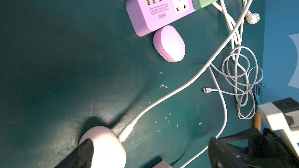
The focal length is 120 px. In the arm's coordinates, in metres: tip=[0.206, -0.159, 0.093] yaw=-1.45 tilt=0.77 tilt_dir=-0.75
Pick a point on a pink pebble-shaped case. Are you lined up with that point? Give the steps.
Pink pebble-shaped case: pixel (103, 147)
Going straight down, the gripper lands at: (113, 112)
Error right in the image ≈ -0.020 m
Error up in the image ≈ -0.024 m
Image right, in the arm's axes = (cos(yaw), sin(yaw)) = (cos(-1.45), sin(-1.45)) = (0.121, -0.993)
Image up, in the arm's axes = (-sin(yaw), cos(yaw)) = (0.993, 0.121)
Move = error right · image right + error up · image up = -0.020 · (0.121, -0.993) + (-0.024) · (0.993, 0.121) = (-0.026, 0.017) m
Target = tip + move = (0.206, -0.159) + (-0.026, 0.017) = (0.180, -0.142) m
Length of the move = √((-0.026)² + 0.017²) = 0.031 m
Lined up (within 0.02 m)? 0.031 ≥ 0.02, so no
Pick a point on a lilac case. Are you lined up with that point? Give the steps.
Lilac case: pixel (168, 43)
Going straight down, the gripper lands at: (113, 112)
Error right in the image ≈ 0.075 m
Error up in the image ≈ 0.090 m
Image right, in the arm's axes = (cos(yaw), sin(yaw)) = (cos(-1.45), sin(-1.45)) = (0.121, -0.993)
Image up, in the arm's axes = (-sin(yaw), cos(yaw)) = (0.993, 0.121)
Move = error right · image right + error up · image up = 0.075 · (0.121, -0.993) + 0.090 · (0.993, 0.121) = (0.098, -0.064) m
Target = tip + move = (0.206, -0.159) + (0.098, -0.064) = (0.304, -0.223) m
Length of the move = √(0.098² + (-0.064)²) = 0.117 m
Lined up (within 0.02 m)? 0.117 ≥ 0.02, so no
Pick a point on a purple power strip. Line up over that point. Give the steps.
Purple power strip: pixel (154, 11)
Going straight down, the gripper lands at: (113, 112)
Error right in the image ≈ 0.041 m
Error up in the image ≈ 0.123 m
Image right, in the arm's axes = (cos(yaw), sin(yaw)) = (cos(-1.45), sin(-1.45)) = (0.121, -0.993)
Image up, in the arm's axes = (-sin(yaw), cos(yaw)) = (0.993, 0.121)
Move = error right · image right + error up · image up = 0.041 · (0.121, -0.993) + 0.123 · (0.993, 0.121) = (0.127, -0.026) m
Target = tip + move = (0.206, -0.159) + (0.127, -0.026) = (0.333, -0.185) m
Length of the move = √(0.127² + (-0.026)²) = 0.130 m
Already lined up (within 0.02 m)? 0.130 ≥ 0.02, so no
